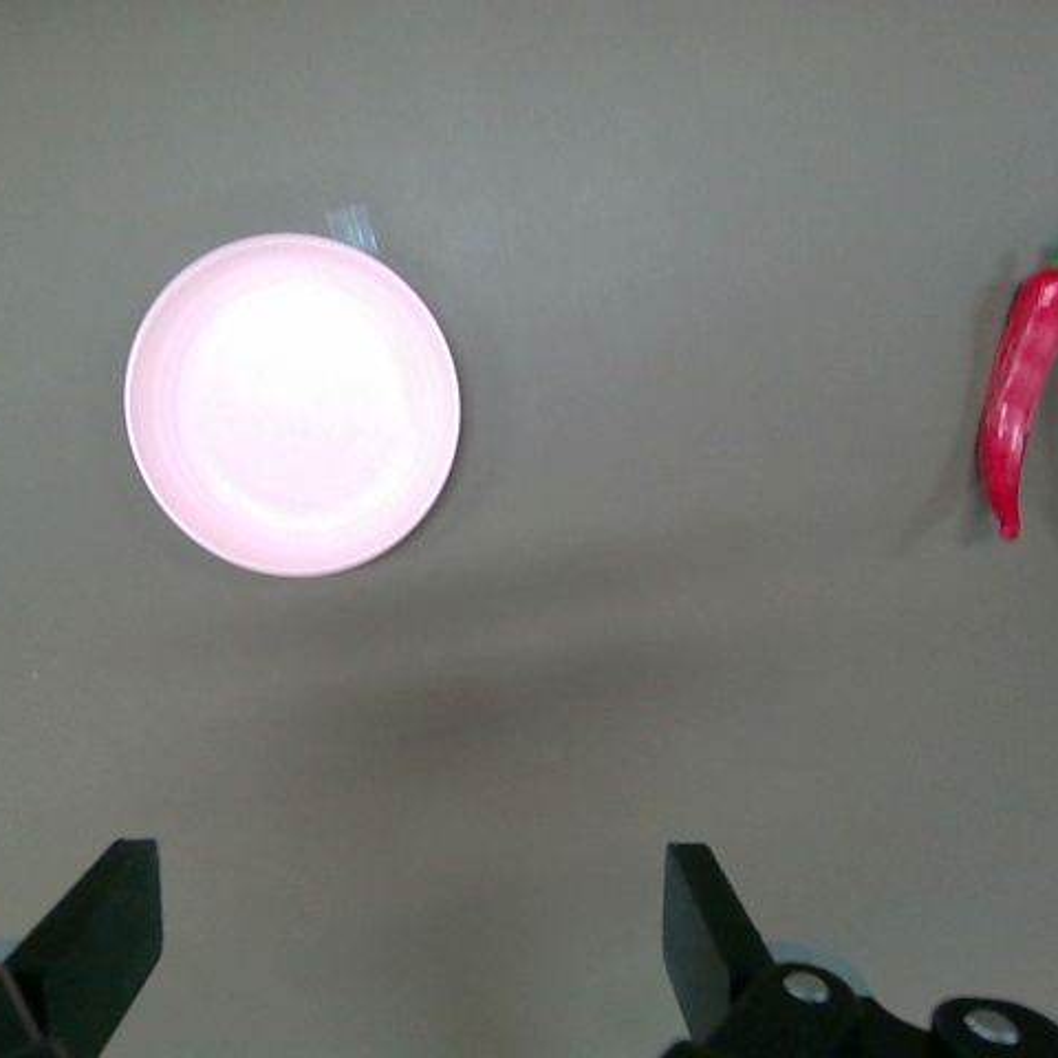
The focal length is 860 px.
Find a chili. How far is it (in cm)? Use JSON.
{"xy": [1026, 411], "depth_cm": 50.4}
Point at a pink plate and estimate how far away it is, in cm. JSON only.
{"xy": [292, 402], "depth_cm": 51.5}
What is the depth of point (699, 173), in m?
0.499
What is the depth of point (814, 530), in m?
0.533
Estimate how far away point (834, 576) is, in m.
0.538
